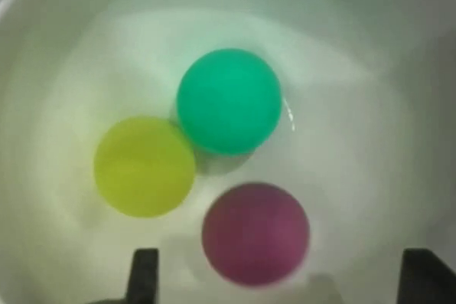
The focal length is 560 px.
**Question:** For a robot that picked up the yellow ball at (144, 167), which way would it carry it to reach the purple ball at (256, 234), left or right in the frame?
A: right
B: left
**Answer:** A

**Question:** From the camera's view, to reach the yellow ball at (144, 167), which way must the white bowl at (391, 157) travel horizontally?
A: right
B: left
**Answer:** B

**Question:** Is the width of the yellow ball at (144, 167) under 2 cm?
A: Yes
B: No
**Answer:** B

